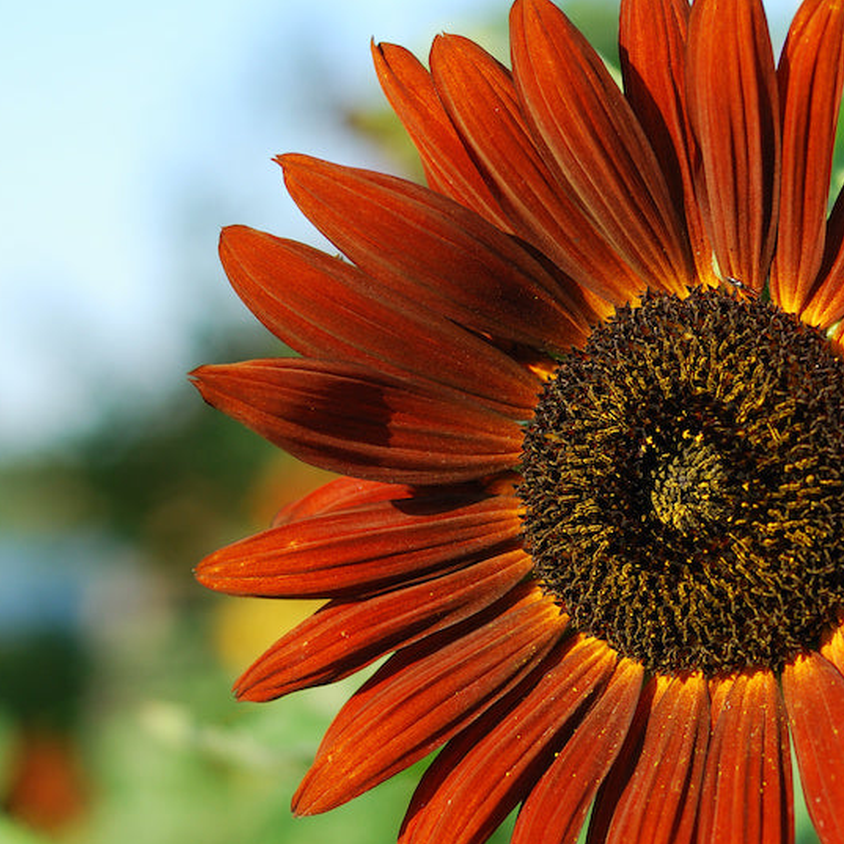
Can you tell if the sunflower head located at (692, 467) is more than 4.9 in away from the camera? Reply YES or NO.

YES.

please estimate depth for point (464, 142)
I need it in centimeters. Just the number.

28.2

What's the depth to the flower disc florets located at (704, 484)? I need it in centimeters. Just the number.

29.9

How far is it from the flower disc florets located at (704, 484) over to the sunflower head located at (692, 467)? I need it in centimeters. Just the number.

0.3

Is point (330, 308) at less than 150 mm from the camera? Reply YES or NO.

NO.

